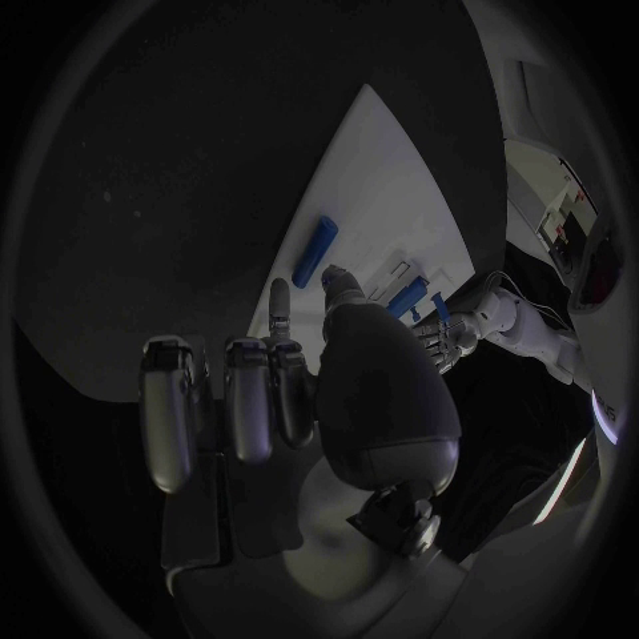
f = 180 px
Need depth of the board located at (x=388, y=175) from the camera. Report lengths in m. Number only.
0.112
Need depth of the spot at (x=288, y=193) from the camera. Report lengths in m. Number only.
0.108
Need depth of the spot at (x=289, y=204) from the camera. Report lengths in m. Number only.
0.114
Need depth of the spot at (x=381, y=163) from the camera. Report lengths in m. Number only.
0.103
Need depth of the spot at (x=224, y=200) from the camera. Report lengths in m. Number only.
0.096
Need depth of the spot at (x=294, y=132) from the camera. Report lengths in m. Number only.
0.080
